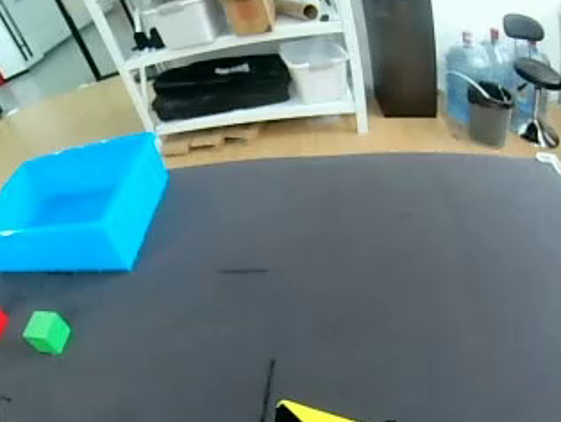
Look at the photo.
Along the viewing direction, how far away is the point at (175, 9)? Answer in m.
Roughly 1.454 m.

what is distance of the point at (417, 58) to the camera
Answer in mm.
Roughly 1721 mm.

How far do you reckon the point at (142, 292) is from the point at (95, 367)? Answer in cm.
Roughly 8.9 cm.

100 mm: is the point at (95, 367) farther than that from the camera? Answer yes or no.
Yes.

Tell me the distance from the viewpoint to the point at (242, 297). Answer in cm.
Roughly 32.8 cm.

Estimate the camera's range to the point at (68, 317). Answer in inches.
Roughly 13.0 in.

